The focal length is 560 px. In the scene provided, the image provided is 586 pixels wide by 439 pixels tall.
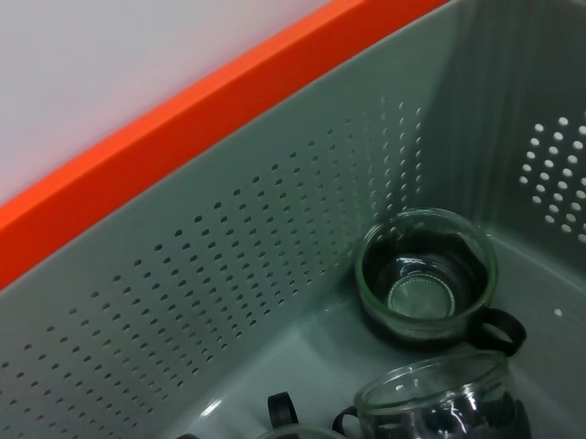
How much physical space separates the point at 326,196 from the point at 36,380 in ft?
0.50

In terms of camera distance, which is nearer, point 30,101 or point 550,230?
point 30,101

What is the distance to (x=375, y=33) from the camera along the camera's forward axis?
0.23 meters

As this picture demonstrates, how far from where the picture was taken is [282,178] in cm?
24.9

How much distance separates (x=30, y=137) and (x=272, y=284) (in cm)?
15.2

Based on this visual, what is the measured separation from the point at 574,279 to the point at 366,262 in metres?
0.12

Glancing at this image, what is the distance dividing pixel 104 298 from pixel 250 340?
115 millimetres

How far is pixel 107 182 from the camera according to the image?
193mm

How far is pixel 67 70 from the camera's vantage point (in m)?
0.18

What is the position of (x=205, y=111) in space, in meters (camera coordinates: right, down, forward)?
(-0.029, -0.040, 0.200)

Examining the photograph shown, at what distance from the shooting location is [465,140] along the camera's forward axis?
11.78 inches

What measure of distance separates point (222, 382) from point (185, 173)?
0.16 m

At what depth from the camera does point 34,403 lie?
237mm

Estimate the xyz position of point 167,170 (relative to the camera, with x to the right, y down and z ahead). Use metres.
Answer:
(-0.044, -0.019, 0.207)

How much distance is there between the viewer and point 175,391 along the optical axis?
30.3cm

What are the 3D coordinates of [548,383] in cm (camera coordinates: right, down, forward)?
(13.9, 8.6, 30.0)

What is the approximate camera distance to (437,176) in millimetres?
320

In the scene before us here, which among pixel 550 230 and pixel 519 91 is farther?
pixel 550 230

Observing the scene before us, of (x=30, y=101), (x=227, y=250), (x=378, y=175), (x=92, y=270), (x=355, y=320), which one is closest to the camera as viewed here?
(x=30, y=101)

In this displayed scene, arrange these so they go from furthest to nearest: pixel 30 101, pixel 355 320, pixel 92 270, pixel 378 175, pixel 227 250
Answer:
pixel 355 320
pixel 378 175
pixel 227 250
pixel 92 270
pixel 30 101

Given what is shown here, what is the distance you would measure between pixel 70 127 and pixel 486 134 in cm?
20.6

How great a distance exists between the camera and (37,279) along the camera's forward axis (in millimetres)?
198

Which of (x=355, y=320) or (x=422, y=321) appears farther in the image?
(x=355, y=320)
